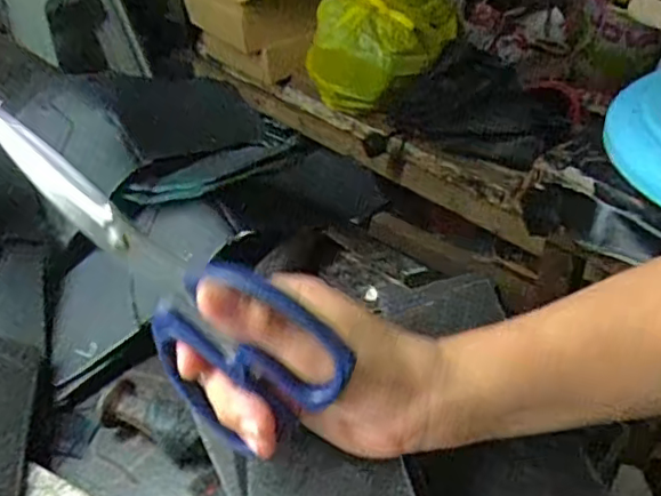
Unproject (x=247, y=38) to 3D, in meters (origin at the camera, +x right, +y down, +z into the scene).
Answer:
(-0.155, -0.392, 1.256)

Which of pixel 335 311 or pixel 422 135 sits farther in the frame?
pixel 422 135

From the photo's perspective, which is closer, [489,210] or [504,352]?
[504,352]

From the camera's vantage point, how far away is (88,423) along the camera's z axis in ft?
1.34

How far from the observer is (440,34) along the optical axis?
117.1 centimetres

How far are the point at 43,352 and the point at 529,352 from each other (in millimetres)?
302

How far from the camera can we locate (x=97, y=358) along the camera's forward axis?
17.02 inches

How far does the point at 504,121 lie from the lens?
3.357 ft

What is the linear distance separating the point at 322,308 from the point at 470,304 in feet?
0.52

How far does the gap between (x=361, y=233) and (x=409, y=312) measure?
996 millimetres

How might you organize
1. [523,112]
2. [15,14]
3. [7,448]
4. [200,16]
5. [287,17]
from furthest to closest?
[15,14] > [200,16] > [287,17] > [523,112] > [7,448]

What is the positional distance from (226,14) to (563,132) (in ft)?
2.18

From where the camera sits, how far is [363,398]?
0.28 m

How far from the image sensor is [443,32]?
1.19 metres

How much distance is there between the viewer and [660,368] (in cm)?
30.4

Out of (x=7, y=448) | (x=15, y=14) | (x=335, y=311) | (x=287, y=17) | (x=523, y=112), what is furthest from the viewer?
(x=15, y=14)

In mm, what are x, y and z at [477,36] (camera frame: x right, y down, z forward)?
(423, -607, 1897)

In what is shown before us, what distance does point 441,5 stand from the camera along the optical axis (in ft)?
4.18

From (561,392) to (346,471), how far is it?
10.8cm

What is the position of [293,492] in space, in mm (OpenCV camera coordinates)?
(-17, 116, 317)

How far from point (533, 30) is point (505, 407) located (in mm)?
1834

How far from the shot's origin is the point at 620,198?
66.8 cm
